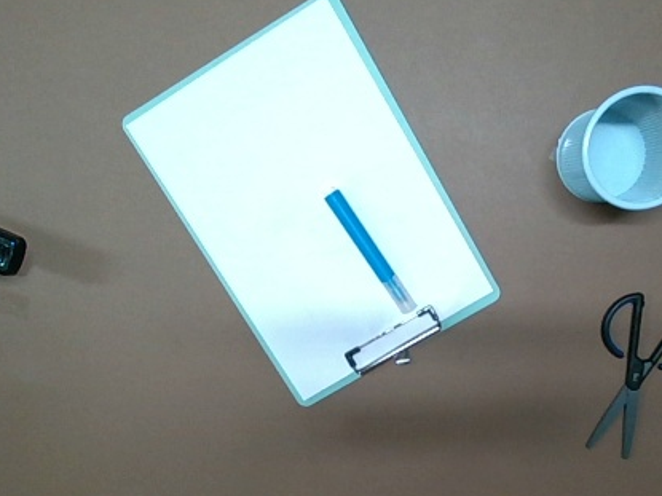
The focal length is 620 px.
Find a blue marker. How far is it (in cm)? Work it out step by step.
Location: (337, 200)
Opposite edges: (331, 193), (410, 312)
Size in the image = √((410 − 331)² + (312 − 193)²) = 143 px
Physical size ≈ 13.0 cm
Distance from the camera = focal length × physical size / size in the image = 620 × 13.0 / 143 = 56.4 cm
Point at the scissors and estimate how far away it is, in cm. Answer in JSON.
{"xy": [637, 367], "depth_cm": 59.4}
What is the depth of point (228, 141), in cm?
55.2
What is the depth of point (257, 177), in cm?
55.8
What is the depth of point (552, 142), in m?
0.555
